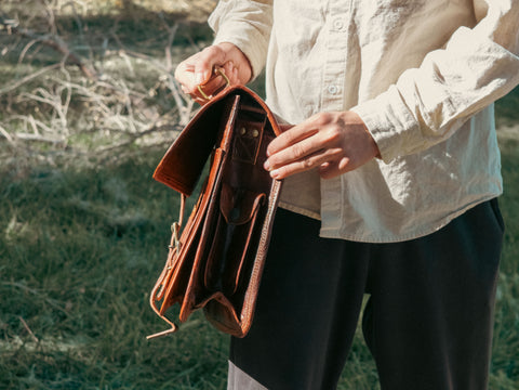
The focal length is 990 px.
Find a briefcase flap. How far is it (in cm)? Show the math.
Position in the image: (203, 139)
Endpoints: (161, 182), (250, 90)
Size in the image = √((250 - 161)² + (182 - 90)²) = 128 px
Physical size ≈ 19.0 cm
Distance from the camera = focal length × physical size / size in the image = 990 × 19.0 / 128 = 147.0 cm
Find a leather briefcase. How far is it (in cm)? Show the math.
Position in the image: (220, 211)
Endpoints: (207, 317), (235, 86)
Size in the image = √((235 - 207)² + (317 - 86)²) = 233 px
Physical size ≈ 33.9 cm
Distance from the camera = focal length × physical size / size in the image = 990 × 33.9 / 233 = 144.0 cm
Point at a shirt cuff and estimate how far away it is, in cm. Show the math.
Position in the image: (389, 124)
Endpoints: (375, 98), (406, 154)
Size in the image = √((406 - 375)² + (154 - 98)²) = 64 px
Physical size ≈ 8.7 cm
Distance from the camera = focal length × physical size / size in the image = 990 × 8.7 / 64 = 134.6 cm
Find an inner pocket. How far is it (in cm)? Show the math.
Position in the image: (233, 238)
Endpoints: (221, 290), (244, 190)
Size in the image = √((244 - 221)² + (290 - 190)²) = 103 px
Physical size ≈ 15.1 cm
Distance from the camera = focal length × physical size / size in the image = 990 × 15.1 / 103 = 145.1 cm
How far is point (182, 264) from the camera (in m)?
1.405
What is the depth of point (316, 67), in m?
1.457
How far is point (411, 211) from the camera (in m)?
1.467
